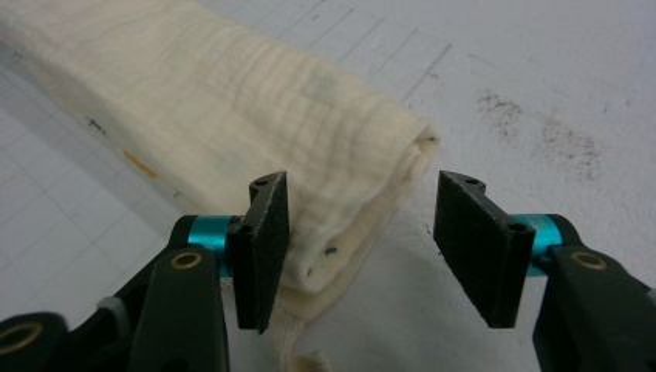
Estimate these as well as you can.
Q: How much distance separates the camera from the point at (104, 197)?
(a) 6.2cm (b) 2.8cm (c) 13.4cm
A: (c) 13.4cm
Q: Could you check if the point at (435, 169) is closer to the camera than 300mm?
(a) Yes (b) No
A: (a) Yes
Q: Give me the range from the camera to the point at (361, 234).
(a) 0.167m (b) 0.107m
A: (b) 0.107m
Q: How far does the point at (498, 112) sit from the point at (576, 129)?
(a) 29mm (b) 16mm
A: (a) 29mm
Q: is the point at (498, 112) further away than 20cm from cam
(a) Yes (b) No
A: (b) No
